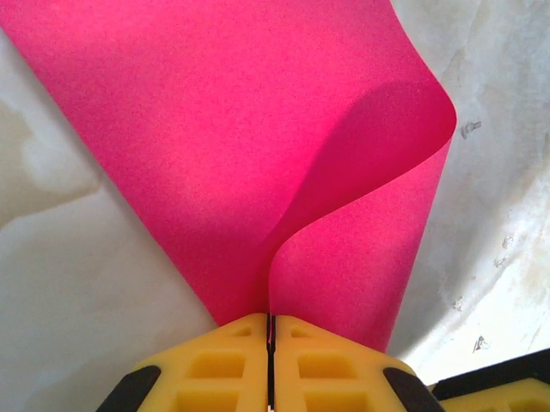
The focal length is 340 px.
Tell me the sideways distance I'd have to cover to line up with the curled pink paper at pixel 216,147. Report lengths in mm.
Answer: 14 to the left
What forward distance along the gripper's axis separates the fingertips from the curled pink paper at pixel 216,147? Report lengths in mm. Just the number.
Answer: 11
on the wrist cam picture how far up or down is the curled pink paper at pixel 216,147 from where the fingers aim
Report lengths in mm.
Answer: 49 up
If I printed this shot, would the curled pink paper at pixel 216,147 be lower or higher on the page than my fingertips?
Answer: higher
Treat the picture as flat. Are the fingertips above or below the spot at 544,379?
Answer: above
